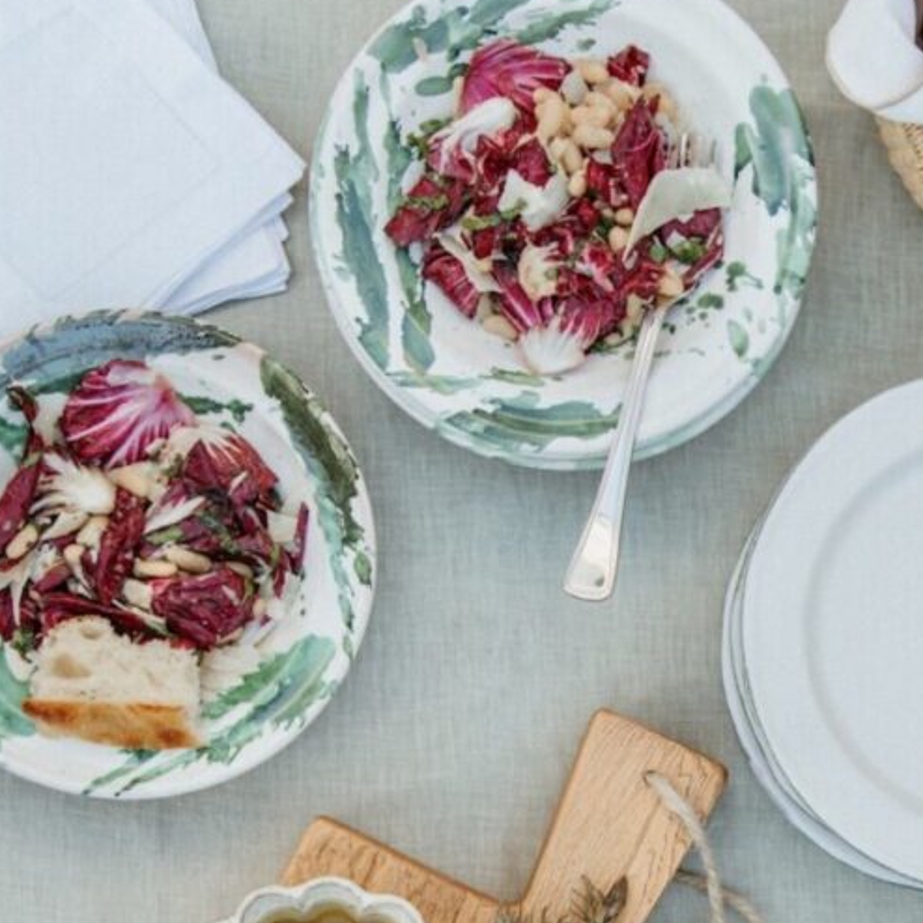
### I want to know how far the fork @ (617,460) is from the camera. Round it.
~121 cm

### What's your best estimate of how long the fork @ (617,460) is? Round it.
~21 cm

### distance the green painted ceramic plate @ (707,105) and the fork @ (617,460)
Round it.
~17 cm

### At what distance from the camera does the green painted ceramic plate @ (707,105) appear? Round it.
~123 cm

